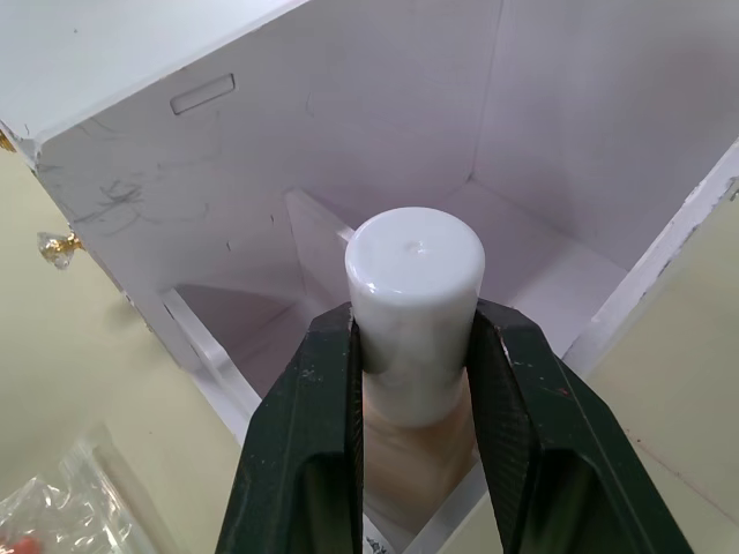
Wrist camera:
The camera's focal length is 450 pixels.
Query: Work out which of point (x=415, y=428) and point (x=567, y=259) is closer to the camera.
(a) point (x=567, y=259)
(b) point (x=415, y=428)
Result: (b) point (x=415, y=428)
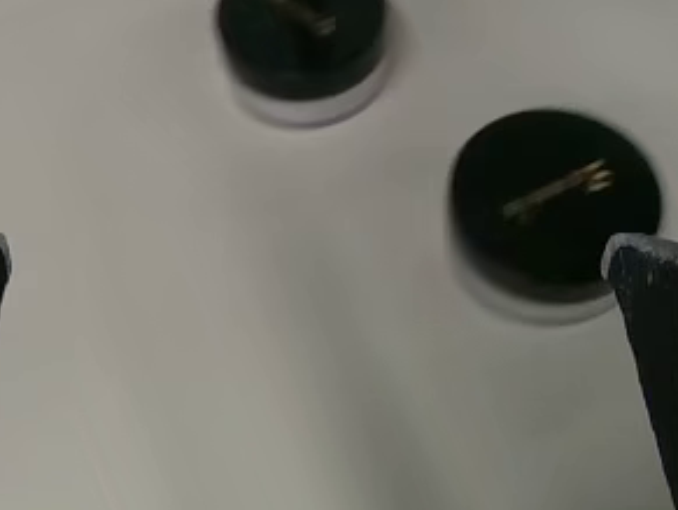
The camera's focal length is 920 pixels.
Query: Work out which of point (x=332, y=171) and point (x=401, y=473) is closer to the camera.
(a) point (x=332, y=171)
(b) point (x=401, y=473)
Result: (b) point (x=401, y=473)
